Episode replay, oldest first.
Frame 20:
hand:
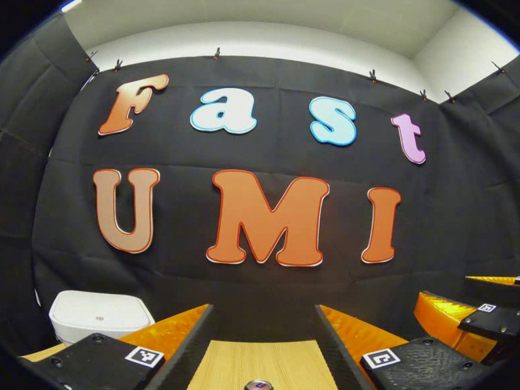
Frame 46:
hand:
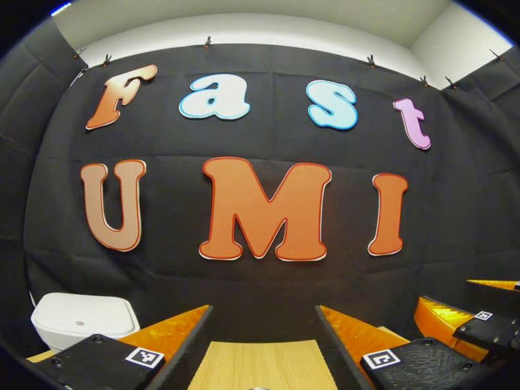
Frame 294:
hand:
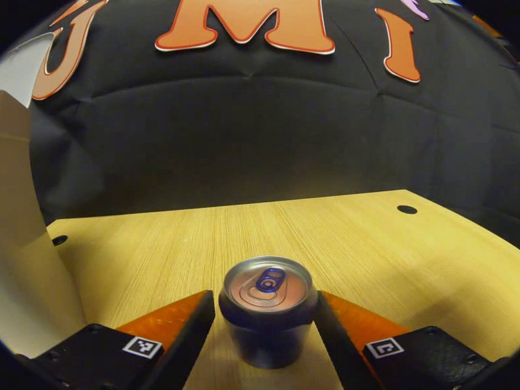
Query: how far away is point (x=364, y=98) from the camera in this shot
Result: 43.3 centimeters
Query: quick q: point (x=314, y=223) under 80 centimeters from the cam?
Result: yes
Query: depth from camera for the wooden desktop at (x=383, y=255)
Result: 30.1 centimeters
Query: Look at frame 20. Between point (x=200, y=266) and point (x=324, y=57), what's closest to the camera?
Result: point (x=200, y=266)
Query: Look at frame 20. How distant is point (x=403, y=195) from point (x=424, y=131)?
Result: 31.4 centimeters
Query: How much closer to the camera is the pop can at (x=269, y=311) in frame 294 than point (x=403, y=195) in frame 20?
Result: 43.0 centimeters
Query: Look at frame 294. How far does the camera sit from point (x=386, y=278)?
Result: 24.8 centimeters
